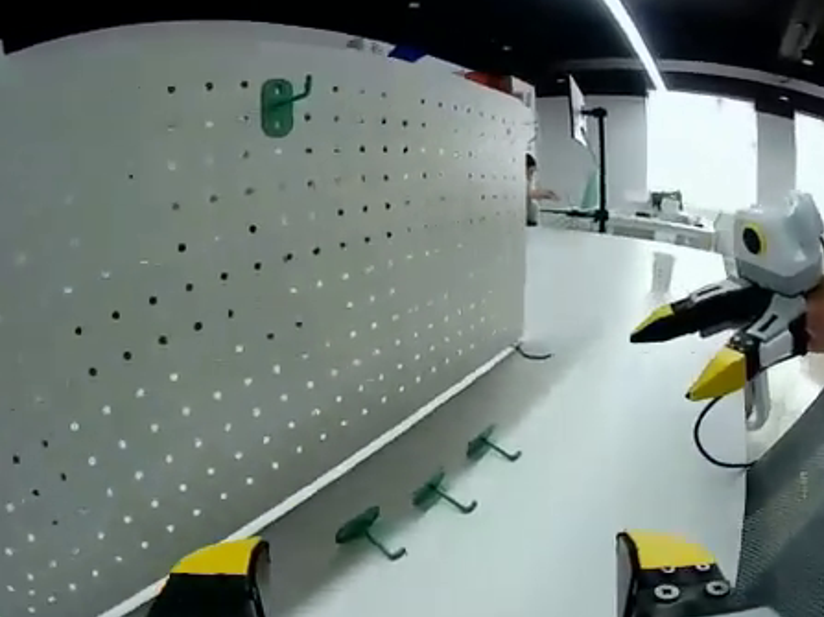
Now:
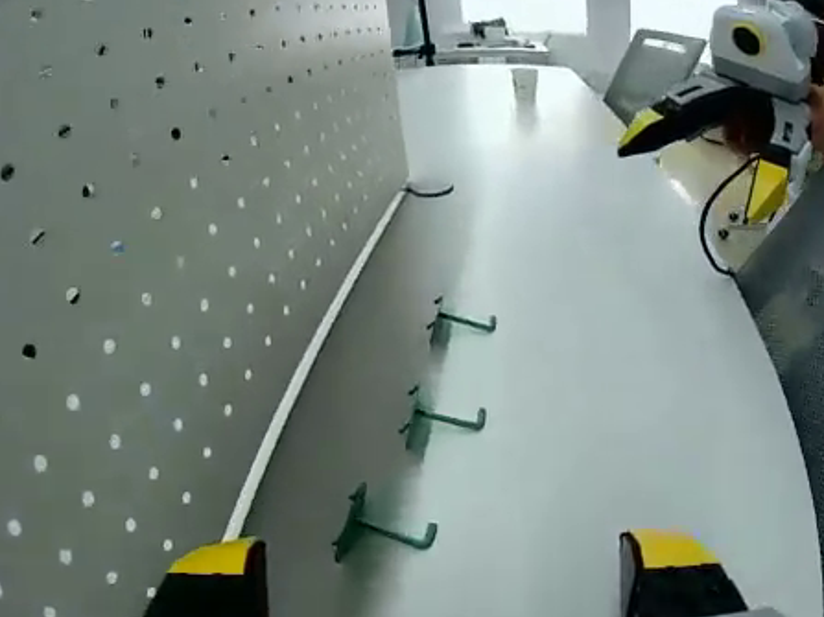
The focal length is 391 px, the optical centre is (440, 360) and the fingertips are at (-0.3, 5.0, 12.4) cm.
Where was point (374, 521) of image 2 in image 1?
[373, 533]
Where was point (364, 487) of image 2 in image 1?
[377, 509]
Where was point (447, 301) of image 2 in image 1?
[495, 432]
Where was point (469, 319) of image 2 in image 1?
[501, 448]
